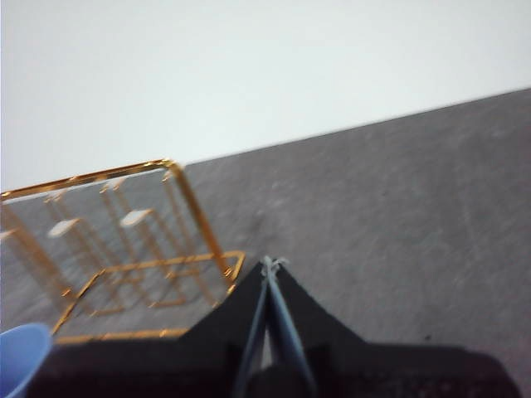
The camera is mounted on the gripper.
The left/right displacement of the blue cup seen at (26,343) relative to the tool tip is 20.2 cm to the left.
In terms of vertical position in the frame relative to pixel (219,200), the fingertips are further down.
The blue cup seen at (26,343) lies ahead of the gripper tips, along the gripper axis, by 13.0 cm.
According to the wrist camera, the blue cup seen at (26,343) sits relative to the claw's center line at 15.2 cm down.
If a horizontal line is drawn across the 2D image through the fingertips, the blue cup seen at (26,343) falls below it.
